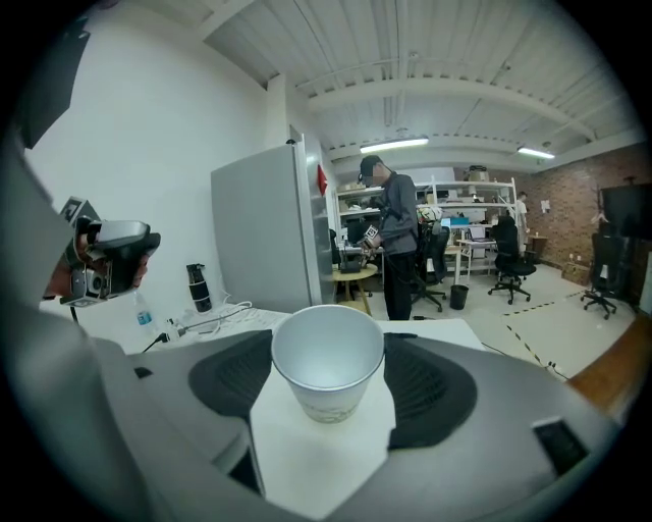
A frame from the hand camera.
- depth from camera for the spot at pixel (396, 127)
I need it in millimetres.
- 2285 mm
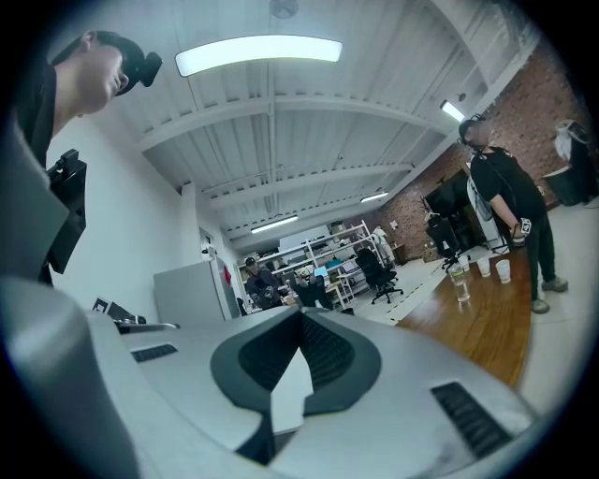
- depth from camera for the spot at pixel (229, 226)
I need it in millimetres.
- 3711 mm
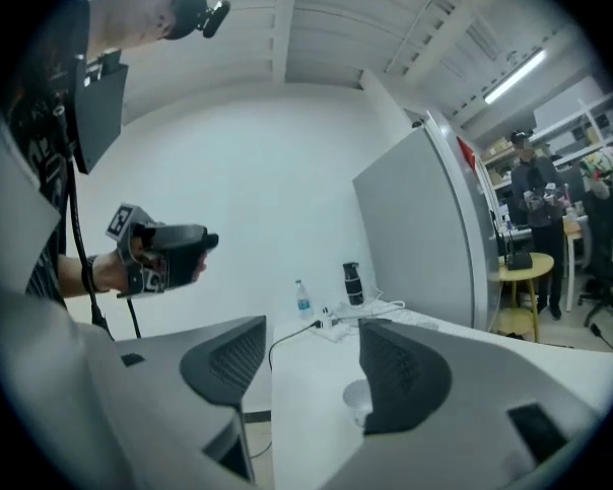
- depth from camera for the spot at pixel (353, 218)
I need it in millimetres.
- 987 mm
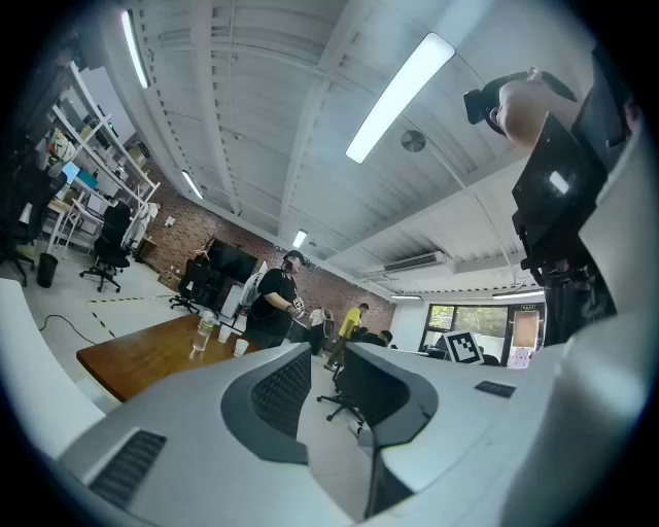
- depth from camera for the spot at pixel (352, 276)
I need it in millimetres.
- 5616 mm
